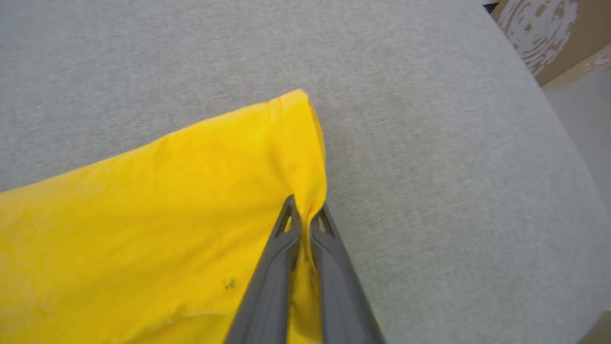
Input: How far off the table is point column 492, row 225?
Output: 0.0 centimetres
